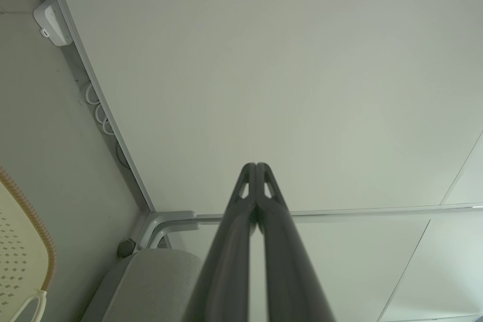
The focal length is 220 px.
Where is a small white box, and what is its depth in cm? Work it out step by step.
Position in the image: (48, 16)
Opposite edges: (41, 28), (64, 19)
Size in pixels = sqrt((64 - 41)^2 + (28 - 19)^2) = 25 px
True size ≈ 5.7 cm
Depth = focal length * true size / size in pixels = 220 * 5.7 / 25 = 50.2 cm
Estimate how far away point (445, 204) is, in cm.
86.6
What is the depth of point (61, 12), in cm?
50.8
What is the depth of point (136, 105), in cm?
63.4
